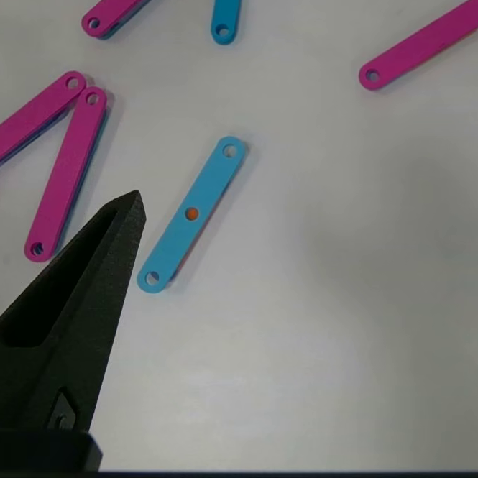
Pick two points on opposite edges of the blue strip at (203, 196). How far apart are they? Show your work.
Physical span ≈ 11.9 cm
Endpoints: (145, 291), (238, 140)
Span in the image = √((238 − 145)² + (291 − 140)²) = 177 px
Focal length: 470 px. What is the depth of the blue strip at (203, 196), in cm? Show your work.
Distance = focal length × physical span ÷ span in the image = 470 × 11.9 ÷ 177 = 31.6 cm
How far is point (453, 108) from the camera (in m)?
0.33
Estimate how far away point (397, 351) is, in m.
0.30
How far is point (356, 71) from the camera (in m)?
0.34
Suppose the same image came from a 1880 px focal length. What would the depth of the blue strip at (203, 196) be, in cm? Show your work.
Distance = focal length × physical span ÷ span in the image = 1880 × 11.9 ÷ 177 = 126.4 cm
